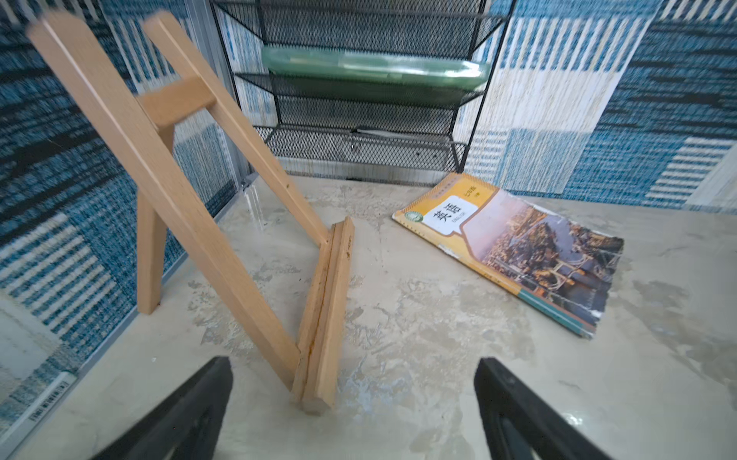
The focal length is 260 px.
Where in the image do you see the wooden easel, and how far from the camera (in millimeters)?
[323, 319], 219 millimeters

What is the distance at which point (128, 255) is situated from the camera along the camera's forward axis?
0.328m

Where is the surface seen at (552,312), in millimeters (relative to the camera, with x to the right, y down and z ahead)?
(205, 88, 269)

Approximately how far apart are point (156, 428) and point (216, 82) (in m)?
0.209

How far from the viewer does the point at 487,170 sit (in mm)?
485

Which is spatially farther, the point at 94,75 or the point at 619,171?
the point at 619,171

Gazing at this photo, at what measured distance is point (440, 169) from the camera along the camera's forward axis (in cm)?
36.9

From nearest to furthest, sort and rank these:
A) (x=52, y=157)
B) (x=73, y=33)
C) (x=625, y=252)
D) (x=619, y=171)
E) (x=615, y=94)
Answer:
(x=73, y=33)
(x=52, y=157)
(x=625, y=252)
(x=615, y=94)
(x=619, y=171)

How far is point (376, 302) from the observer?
29.4 cm

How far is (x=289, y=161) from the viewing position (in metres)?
0.534

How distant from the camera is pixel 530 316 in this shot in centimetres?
28.1

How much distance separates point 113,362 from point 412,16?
1.715 ft

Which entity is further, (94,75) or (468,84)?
(468,84)

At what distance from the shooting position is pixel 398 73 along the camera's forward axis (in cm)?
30.1

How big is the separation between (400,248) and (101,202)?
0.361m

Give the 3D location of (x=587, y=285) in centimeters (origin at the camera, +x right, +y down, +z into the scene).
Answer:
(26.3, 6.7, 29.2)

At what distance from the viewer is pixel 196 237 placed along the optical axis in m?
0.146

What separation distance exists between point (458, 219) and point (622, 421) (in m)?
0.250
